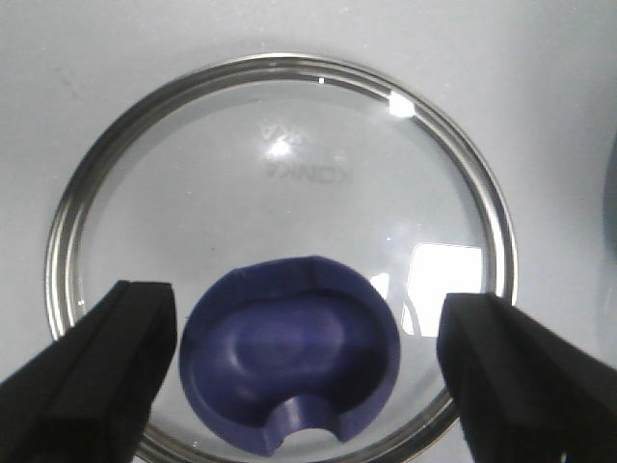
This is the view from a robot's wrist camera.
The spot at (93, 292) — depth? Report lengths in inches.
Approximately 7.3 in.
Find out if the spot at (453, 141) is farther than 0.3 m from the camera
no
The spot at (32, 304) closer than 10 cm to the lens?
no
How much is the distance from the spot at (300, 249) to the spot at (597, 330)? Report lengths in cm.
Approximately 12.9 cm.
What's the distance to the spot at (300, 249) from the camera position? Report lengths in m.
Approximately 0.186 m.
